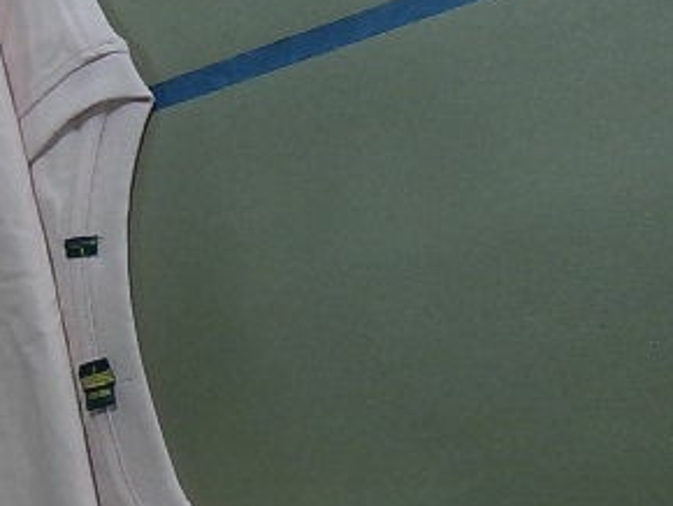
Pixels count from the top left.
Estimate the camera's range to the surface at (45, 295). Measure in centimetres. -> Roughly 38.7 cm
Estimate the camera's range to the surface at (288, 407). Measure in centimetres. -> Roughly 35.3 cm
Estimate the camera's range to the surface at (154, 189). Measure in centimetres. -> Roughly 38.5 cm
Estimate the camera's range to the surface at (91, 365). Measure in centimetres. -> Roughly 37.5 cm
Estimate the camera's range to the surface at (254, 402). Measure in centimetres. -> Roughly 35.7 cm
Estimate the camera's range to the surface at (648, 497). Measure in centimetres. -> Roughly 31.2 cm
